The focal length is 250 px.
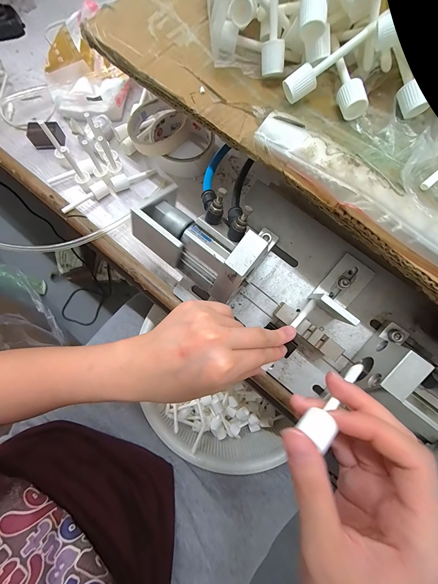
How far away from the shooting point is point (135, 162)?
366 millimetres

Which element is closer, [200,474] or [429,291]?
[429,291]

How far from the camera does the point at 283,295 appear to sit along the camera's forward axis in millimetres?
271

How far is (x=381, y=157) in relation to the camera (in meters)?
0.194

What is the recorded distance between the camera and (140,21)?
23.9cm

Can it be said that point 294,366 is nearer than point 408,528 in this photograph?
No

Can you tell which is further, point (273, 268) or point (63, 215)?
point (63, 215)

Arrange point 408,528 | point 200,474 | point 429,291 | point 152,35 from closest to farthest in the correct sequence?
point 408,528 < point 429,291 < point 152,35 < point 200,474

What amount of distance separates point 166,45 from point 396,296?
32.9 cm

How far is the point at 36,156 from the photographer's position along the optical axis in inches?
14.07

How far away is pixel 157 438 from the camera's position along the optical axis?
40.6 cm

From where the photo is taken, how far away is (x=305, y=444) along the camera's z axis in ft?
0.437

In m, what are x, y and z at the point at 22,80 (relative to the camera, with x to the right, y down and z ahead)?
(-0.313, -0.337, 0.396)

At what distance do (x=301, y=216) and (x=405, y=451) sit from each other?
0.218 m

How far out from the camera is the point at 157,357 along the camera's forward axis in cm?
18.5

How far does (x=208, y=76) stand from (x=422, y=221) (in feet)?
0.698

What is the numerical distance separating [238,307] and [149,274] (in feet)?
0.385

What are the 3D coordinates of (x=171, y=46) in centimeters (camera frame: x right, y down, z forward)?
(-4.5, -22.9, 23.2)

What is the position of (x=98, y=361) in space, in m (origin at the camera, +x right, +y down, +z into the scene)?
(-0.097, 0.056, 0.200)

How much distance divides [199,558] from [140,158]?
21.80 inches

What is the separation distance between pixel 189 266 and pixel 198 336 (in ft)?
0.309

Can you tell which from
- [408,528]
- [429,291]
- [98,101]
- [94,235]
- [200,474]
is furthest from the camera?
[200,474]

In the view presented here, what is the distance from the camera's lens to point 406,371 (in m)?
0.188
